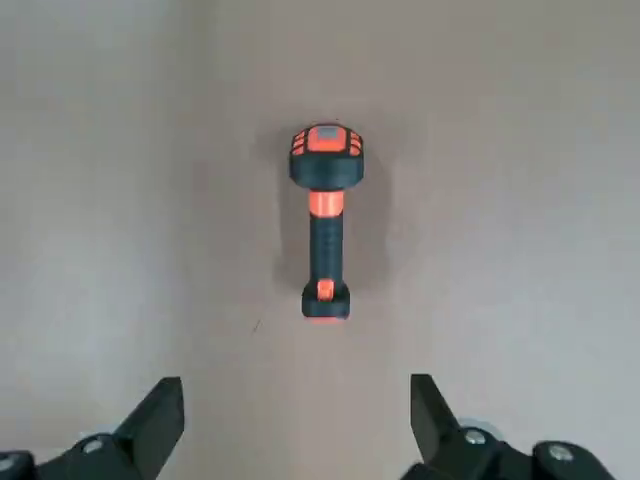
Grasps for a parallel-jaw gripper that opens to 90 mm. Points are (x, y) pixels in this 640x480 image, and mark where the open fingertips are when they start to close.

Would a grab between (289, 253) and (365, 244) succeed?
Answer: Yes

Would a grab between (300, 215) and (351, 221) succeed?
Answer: Yes

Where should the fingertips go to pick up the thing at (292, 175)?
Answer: [[301, 221], [354, 217]]

